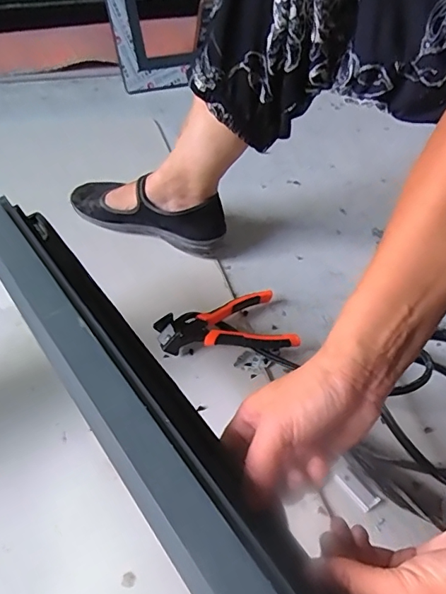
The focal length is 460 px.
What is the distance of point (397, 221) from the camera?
0.327m

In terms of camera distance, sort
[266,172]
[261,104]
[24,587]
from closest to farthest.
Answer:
1. [24,587]
2. [261,104]
3. [266,172]

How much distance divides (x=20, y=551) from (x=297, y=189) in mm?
691

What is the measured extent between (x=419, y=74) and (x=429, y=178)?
157mm

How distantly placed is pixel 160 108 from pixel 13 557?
0.933 meters

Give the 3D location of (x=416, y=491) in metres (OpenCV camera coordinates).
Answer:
(0.199, 0.200, 0.461)

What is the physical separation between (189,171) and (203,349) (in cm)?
22.9

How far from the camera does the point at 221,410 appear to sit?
0.521 m

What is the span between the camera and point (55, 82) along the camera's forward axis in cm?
107.2

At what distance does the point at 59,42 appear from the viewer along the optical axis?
1.301 metres

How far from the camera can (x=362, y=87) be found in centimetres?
45.6

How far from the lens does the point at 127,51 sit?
1040 millimetres

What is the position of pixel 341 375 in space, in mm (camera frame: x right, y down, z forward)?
(76, 50, 290)

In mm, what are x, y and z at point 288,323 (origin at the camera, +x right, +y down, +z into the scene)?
(89, 37, 625)

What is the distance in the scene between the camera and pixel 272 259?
0.710 meters

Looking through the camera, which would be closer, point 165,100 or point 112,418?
point 112,418

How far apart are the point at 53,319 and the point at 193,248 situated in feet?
1.163

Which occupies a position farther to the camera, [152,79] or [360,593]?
[152,79]

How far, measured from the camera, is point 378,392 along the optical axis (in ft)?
0.985

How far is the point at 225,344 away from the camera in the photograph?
0.563 metres

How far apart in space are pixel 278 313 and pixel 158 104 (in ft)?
2.195

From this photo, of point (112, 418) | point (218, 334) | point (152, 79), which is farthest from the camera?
point (152, 79)

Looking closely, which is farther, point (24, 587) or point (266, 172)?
point (266, 172)
